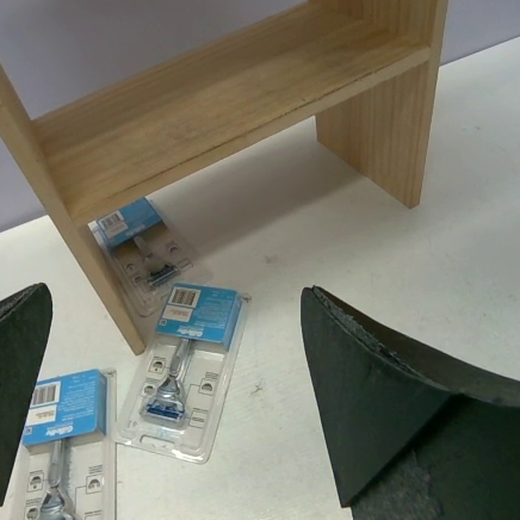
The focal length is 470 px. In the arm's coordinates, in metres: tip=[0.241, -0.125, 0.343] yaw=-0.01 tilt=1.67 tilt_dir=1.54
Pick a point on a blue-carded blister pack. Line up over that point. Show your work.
Blue-carded blister pack: pixel (67, 407)
Where the gripper would land: below the image
Gap right in the image ≈ -0.201 m
Gap up in the image ≈ 0.125 m
Image right, in the arm's axes = (cos(yaw), sin(yaw)) = (cos(-0.01), sin(-0.01)) = (1.000, -0.010)
Image up, in the arm's axes = (-sin(yaw), cos(yaw)) = (0.010, 1.000)
Move = gap right × image right + gap up × image up = -0.201 × (1.000, -0.010) + 0.125 × (0.010, 1.000) = (-0.200, 0.127) m
New position = tip + move = (0.241, -0.125) + (-0.200, 0.127) = (0.041, 0.002) m
Length of the move = √((-0.200)² + 0.127²) = 0.237 m
Already lined up (within 0.02 m)? 0.237 ≥ 0.02, so no
